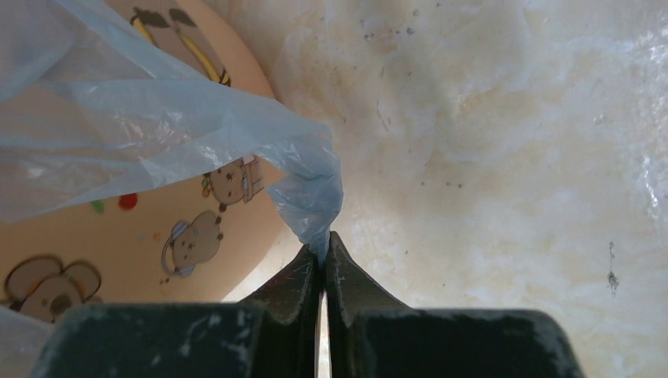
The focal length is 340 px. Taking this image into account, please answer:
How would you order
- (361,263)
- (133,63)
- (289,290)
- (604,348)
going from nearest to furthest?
(289,290) → (133,63) → (604,348) → (361,263)

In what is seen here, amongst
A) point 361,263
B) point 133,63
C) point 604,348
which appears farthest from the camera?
point 361,263

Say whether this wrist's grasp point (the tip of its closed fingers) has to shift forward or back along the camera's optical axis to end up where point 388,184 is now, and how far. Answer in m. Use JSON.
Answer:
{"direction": "forward", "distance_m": 0.036}

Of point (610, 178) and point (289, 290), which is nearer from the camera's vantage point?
point (289, 290)

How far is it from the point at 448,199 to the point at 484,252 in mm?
32

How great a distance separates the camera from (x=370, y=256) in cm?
20.7

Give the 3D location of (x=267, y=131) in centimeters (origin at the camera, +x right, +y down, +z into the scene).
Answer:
(-2.4, -2.1, 12.3)

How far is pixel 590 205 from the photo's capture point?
14.2 cm

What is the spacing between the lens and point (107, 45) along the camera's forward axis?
107mm

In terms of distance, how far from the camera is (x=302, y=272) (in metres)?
0.10

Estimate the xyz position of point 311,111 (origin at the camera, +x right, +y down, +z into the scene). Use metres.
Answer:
(-0.013, -0.045, 0.193)

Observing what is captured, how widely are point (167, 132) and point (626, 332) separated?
0.21 metres

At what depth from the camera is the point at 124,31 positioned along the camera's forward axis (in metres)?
0.11

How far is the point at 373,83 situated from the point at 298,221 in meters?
0.08

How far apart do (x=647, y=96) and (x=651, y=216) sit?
0.156ft

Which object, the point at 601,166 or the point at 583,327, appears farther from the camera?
the point at 583,327

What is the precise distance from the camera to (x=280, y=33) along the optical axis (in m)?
0.19

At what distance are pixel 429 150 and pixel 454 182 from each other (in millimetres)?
20

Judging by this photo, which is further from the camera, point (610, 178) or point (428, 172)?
point (428, 172)

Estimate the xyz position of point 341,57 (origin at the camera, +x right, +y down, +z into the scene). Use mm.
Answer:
(4, -69, 175)

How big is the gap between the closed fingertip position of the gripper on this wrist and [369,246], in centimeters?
6.3

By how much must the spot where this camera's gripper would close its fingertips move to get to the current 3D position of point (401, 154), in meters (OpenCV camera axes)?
(0.039, -0.039, 0.027)

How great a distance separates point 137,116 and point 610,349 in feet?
0.72

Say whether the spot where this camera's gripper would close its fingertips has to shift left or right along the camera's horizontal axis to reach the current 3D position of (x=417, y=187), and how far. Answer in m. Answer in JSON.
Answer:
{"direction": "right", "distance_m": 0.047}

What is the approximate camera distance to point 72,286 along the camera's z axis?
0.321ft

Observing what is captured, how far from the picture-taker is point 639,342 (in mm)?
150

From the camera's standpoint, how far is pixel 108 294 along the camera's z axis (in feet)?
0.35
